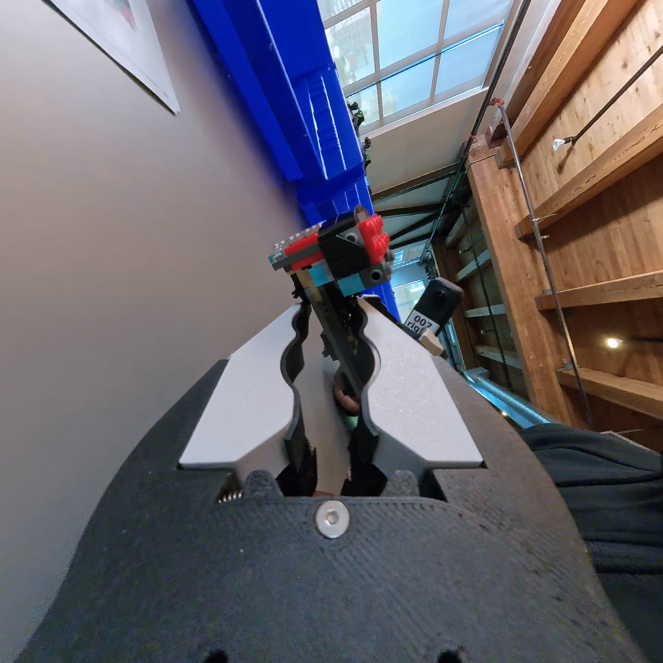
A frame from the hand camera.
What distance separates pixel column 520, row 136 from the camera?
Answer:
378.2 centimetres
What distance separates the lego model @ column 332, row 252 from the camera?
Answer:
10.8 centimetres
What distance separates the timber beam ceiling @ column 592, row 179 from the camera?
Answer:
279.1 centimetres
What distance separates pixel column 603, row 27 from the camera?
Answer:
244.5 centimetres
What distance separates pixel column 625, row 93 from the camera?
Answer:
256.9 centimetres
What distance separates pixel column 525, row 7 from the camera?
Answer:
248.6 centimetres
